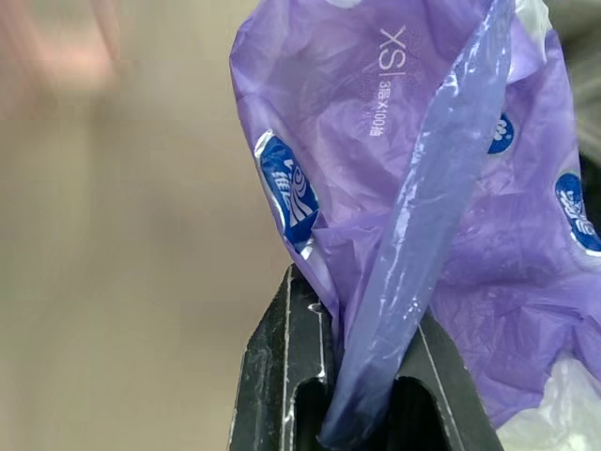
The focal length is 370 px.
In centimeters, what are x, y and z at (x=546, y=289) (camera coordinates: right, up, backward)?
(7.2, -1.9, -10.6)

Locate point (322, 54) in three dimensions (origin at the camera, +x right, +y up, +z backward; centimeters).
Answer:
(0.8, 5.0, -11.0)

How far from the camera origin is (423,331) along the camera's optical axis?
65 mm

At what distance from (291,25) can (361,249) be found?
7.1 centimetres

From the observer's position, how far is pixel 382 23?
0.351 feet

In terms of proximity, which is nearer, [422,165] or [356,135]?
[422,165]

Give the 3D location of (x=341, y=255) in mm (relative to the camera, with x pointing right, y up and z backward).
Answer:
(9, -6, -73)

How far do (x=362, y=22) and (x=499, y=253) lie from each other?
0.252 feet

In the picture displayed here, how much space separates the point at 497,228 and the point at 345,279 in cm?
6.0

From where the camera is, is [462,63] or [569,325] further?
[569,325]

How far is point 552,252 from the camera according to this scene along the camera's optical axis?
0.104 metres

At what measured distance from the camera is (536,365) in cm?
10.4

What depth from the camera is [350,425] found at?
0.197 ft

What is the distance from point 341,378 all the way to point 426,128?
44 mm

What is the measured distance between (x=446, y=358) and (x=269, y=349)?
0.096ft

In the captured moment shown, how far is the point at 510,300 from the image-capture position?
0.107m

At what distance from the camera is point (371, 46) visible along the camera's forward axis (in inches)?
4.31

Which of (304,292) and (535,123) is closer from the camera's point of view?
(304,292)

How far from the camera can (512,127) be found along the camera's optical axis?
0.379 ft

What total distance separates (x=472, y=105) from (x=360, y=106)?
0.050m

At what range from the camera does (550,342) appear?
10.3cm
